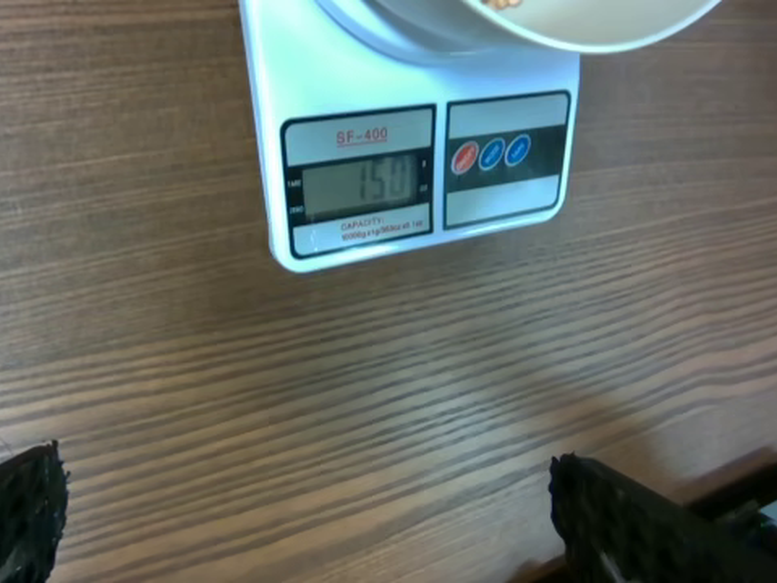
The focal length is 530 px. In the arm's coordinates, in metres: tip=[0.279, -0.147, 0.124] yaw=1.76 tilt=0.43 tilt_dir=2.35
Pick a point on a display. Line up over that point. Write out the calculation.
Display: pixel (369, 183)
Spot straight below the gripper: (205, 304)
Error right in the image ≈ 0.065 m
Error up in the image ≈ 0.050 m
Image right, in the arm's axes = (cos(yaw), sin(yaw)) = (cos(1.76), sin(1.76)) = (-0.188, 0.982)
Image up, in the arm's axes = (-sin(yaw), cos(yaw)) = (-0.982, -0.188)
Move = error right * image right + error up * image up = 0.065 * (-0.188, 0.982) + 0.050 * (-0.982, -0.188) = (-0.061, 0.054) m
Target = tip + move = (0.279, -0.147) + (-0.061, 0.054) = (0.218, -0.093) m
Length of the move = sqrt((-0.061)^2 + 0.054^2) = 0.081 m
Lined up already (within 0.02 m)? 0.081 >= 0.02, so no
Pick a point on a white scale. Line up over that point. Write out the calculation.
White scale: pixel (415, 122)
Spot straight below the gripper: (205, 304)
Error right in the image ≈ 0.085 m
Error up in the image ≈ 0.074 m
Image right, in the arm's axes = (cos(yaw), sin(yaw)) = (cos(1.76), sin(1.76)) = (-0.188, 0.982)
Image up, in the arm's axes = (-sin(yaw), cos(yaw)) = (-0.982, -0.188)
Move = error right * image right + error up * image up = 0.085 * (-0.188, 0.982) + 0.074 * (-0.982, -0.188) = (-0.089, 0.070) m
Target = tip + move = (0.279, -0.147) + (-0.089, 0.070) = (0.190, -0.077) m
Length of the move = sqrt((-0.089)^2 + 0.070^2) = 0.113 m
Lined up already (within 0.02 m)? 0.113 >= 0.02, so no
